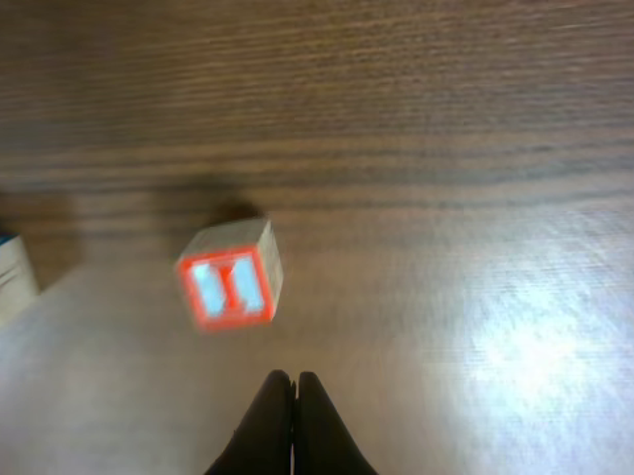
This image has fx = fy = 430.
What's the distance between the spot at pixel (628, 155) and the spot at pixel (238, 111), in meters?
0.146 meters

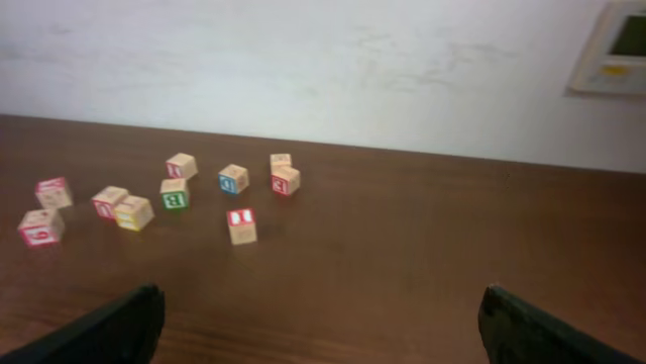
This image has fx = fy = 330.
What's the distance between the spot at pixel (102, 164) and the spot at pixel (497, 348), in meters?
0.614 meters

